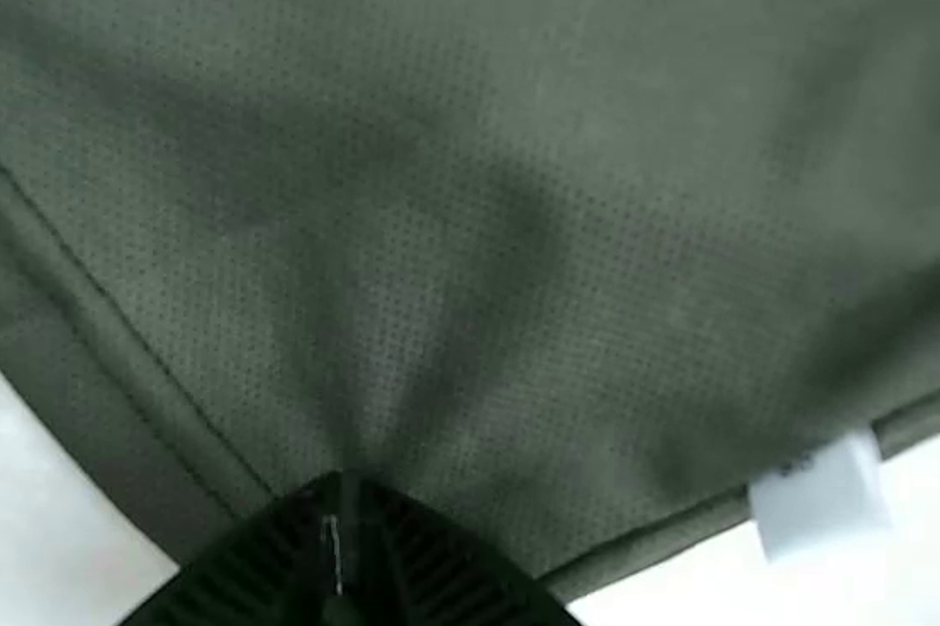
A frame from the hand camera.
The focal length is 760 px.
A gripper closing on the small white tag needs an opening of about 1.3 centimeters.
